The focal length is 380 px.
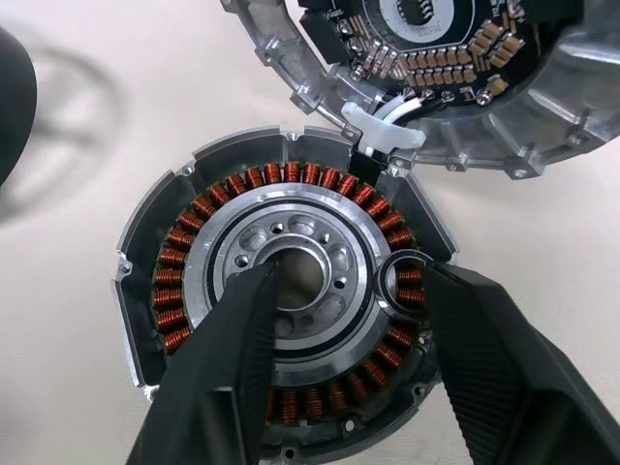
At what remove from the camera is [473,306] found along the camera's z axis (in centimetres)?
7.7

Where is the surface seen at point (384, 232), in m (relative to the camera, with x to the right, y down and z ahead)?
(0.024, 0.000, 0.115)

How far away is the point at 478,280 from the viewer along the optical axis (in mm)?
84

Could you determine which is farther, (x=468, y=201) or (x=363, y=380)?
(x=468, y=201)

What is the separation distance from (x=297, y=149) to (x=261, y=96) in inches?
2.04

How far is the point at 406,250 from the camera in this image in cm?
10.8

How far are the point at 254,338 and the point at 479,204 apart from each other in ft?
0.34

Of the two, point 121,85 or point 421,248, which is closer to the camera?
point 421,248

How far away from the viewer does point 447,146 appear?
0.325 ft

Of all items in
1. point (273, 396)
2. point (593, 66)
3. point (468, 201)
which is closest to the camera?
point (593, 66)

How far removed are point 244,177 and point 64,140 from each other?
0.08 m

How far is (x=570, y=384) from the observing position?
6.0cm

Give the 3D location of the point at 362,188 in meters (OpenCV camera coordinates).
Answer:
(0.018, -0.014, 0.120)

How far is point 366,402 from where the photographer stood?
0.10m

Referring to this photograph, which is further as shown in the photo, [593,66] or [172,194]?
[172,194]

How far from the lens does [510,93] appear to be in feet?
0.26

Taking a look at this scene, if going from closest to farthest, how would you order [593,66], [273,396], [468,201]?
[593,66] < [273,396] < [468,201]

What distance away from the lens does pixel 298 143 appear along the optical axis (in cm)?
12.3

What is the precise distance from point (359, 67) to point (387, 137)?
0.066 ft

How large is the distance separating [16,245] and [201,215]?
74 mm

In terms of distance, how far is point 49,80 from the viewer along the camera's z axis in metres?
0.16

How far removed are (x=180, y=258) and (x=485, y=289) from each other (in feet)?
0.26

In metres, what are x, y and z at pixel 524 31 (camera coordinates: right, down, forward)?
(0.040, -0.037, 0.070)
